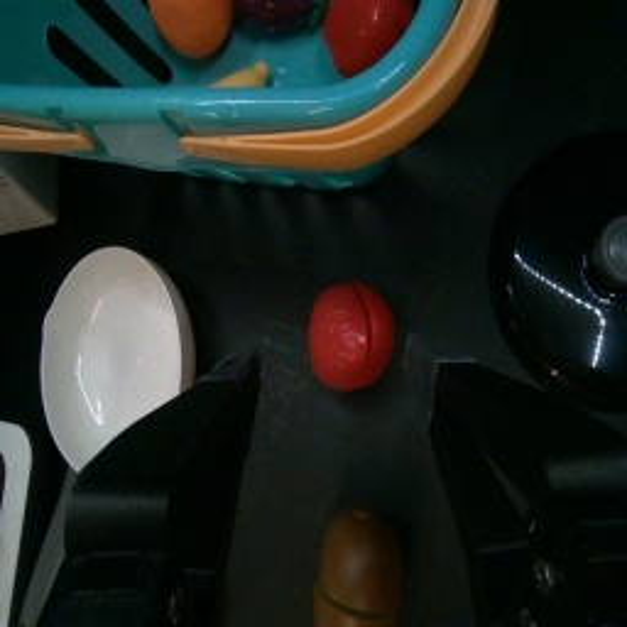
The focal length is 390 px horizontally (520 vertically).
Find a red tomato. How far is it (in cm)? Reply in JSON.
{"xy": [349, 336], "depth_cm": 19.2}
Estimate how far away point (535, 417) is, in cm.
8.3
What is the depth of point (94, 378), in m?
0.28
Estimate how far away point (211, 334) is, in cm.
26.4
